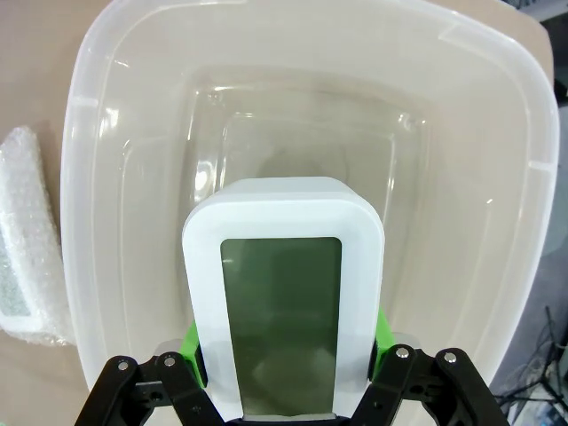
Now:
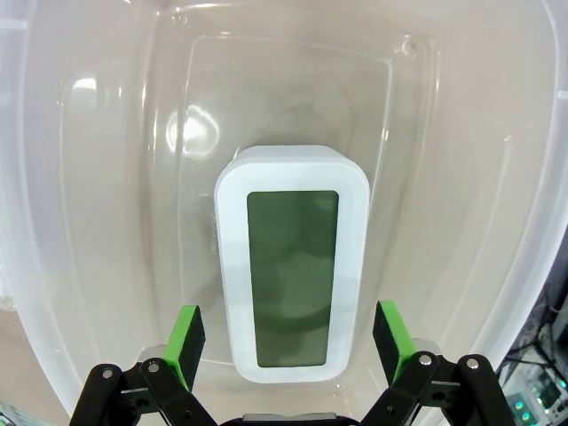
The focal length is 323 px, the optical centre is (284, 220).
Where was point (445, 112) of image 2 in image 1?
[441, 178]
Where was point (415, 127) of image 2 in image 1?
[415, 193]
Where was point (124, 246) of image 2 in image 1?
[158, 295]
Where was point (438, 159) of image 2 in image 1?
[435, 219]
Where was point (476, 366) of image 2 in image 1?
on the gripper
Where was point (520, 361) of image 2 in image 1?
[528, 399]
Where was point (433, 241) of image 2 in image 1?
[432, 290]
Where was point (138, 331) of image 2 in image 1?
hidden
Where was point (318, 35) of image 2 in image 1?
[332, 117]
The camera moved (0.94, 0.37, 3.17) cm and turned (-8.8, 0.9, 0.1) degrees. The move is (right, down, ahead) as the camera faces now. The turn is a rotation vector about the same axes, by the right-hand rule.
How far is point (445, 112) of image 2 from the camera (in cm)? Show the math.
Match in image 1: (441, 178)
Lens distortion: too large to triangulate
Depth by eye ≈ 16.5 cm
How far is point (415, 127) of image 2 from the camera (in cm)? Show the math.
Match in image 1: (415, 193)
Lens distortion: too large to triangulate
Depth by eye ≈ 17.2 cm
